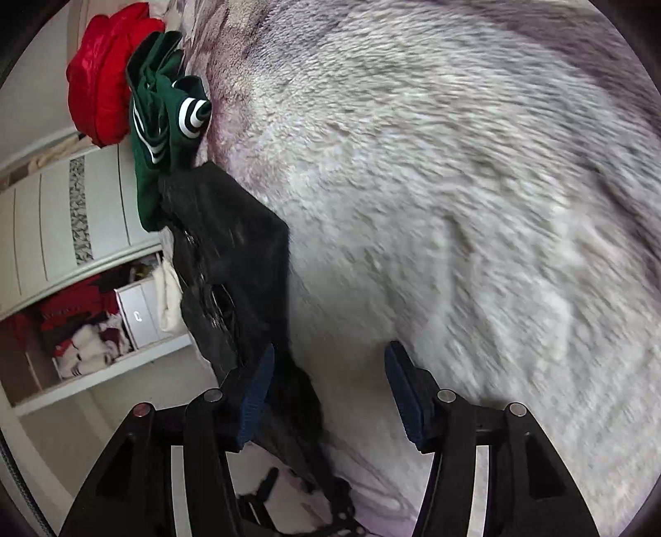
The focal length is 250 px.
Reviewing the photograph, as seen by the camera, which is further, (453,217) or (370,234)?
(370,234)

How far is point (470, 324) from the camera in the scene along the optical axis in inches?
2.98

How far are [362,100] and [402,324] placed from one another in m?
0.089

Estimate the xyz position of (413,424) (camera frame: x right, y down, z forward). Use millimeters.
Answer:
(27, 46, 69)

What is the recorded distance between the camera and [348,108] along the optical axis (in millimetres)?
82

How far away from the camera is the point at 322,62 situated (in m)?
0.080

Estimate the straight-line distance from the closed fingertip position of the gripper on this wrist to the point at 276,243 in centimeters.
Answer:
6.6

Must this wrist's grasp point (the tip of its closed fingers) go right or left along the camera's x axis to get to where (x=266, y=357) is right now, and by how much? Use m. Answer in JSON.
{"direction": "left", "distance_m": 0.029}

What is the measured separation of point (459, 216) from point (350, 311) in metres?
0.069

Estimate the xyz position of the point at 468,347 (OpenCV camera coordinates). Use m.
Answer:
(0.049, 0.023, 0.078)

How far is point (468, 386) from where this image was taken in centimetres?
8.1

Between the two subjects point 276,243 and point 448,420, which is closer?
point 448,420

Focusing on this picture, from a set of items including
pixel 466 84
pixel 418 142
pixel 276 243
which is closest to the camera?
pixel 466 84

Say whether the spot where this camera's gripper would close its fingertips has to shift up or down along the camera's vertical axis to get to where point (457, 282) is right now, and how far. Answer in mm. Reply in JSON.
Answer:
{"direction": "up", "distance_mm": 36}

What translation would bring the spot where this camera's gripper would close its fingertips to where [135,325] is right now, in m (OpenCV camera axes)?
(-1.403, 0.286, 1.293)

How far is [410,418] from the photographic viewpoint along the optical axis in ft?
0.237

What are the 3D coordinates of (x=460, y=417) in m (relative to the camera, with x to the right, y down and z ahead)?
(0.039, 0.040, 0.060)

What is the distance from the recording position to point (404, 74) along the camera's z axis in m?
0.061

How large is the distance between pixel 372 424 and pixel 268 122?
0.191 metres

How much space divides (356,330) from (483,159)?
93mm

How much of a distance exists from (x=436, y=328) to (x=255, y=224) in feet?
0.359

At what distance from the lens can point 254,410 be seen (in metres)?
0.079

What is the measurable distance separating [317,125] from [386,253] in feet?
0.210

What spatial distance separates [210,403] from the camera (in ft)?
0.219

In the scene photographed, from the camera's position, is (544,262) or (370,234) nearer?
(544,262)

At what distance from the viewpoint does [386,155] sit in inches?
3.13

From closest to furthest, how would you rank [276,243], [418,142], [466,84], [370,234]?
[466,84] < [418,142] < [370,234] < [276,243]
